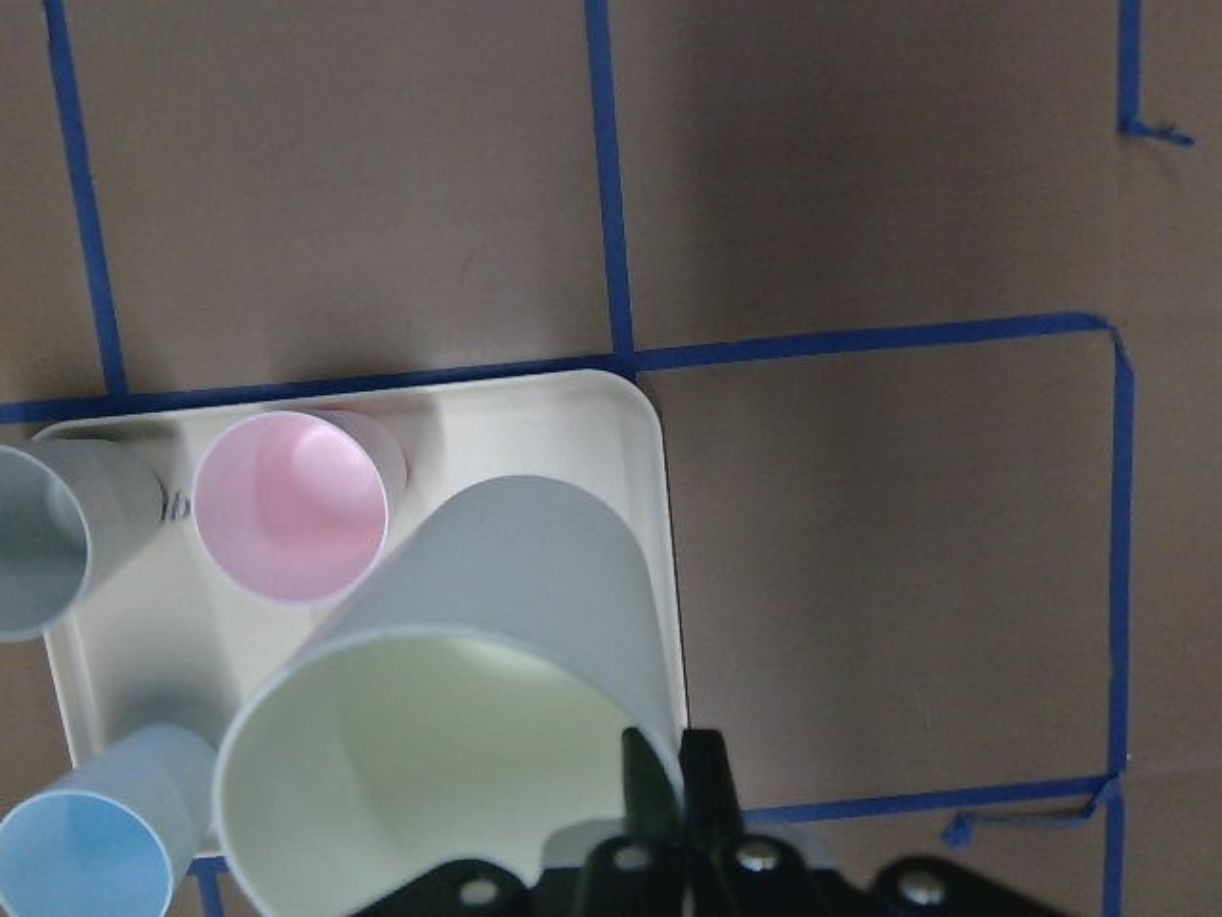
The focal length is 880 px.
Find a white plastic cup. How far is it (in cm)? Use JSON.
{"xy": [451, 715], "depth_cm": 19.8}
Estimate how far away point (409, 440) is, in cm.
43.8
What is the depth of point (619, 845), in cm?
11.5
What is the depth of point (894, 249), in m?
0.430
